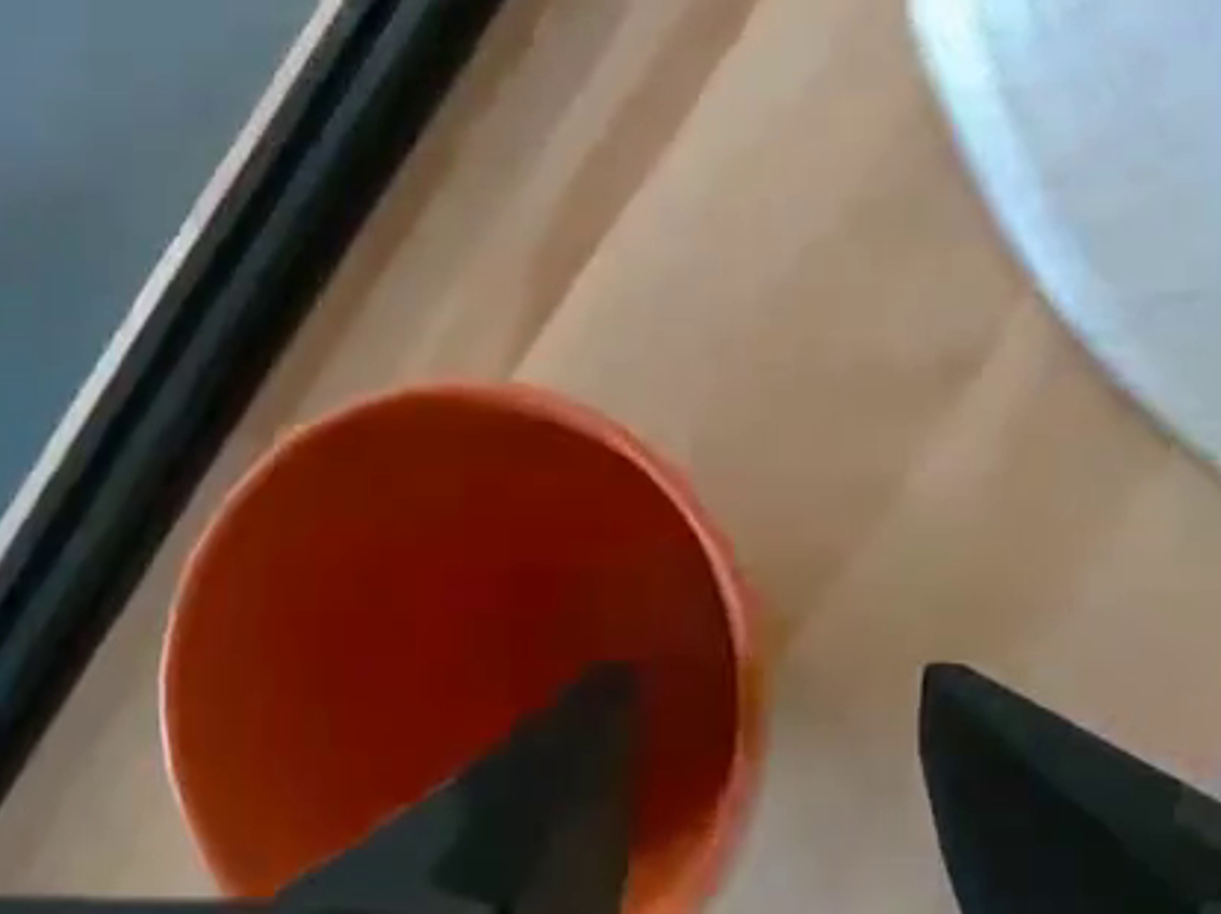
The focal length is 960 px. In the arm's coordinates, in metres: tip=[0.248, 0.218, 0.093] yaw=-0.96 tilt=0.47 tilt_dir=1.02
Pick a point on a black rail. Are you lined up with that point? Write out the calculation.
Black rail: pixel (110, 476)
Spot straight below the gripper: (851, 662)
Gap right in the image ≈ -0.192 m
Gap up in the image ≈ 0.049 m
Image right, in the arm's axes = (cos(yaw), sin(yaw)) = (cos(-0.96), sin(-0.96)) = (0.574, -0.819)
Image up, in the arm's axes = (-sin(yaw), cos(yaw)) = (0.819, 0.574)
Move = gap right * image right + gap up * image up = -0.192 * (0.574, -0.819) + 0.049 * (0.819, 0.574) = (-0.070, 0.185) m
Goal = tip + move = (0.248, 0.218) + (-0.070, 0.185) = (0.178, 0.403) m
Length of the move = sqrt((-0.070)^2 + 0.185^2) = 0.198 m
Lined up (within 0.02 m)? 0.198 >= 0.02, so no
